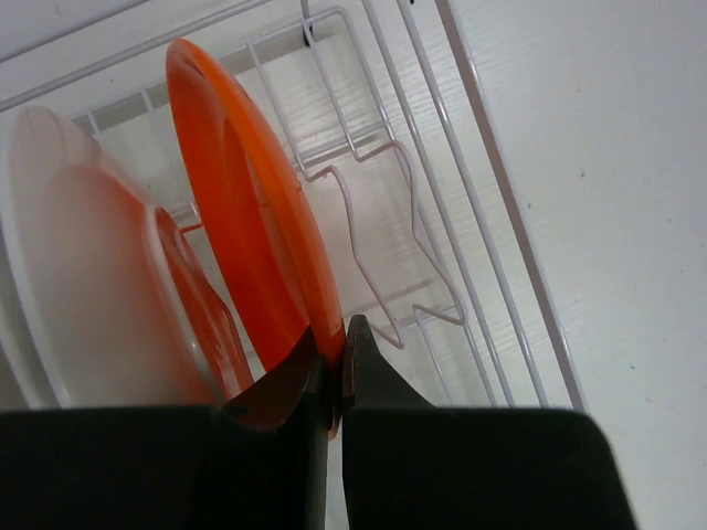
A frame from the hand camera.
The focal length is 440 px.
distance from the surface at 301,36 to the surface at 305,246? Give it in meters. 0.174 m
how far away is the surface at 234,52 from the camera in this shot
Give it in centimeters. 23.7 cm
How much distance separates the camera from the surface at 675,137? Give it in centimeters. 25.9 cm
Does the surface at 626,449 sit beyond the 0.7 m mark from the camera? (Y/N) N
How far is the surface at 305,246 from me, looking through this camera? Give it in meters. 0.114 m
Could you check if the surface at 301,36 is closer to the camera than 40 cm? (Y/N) Y
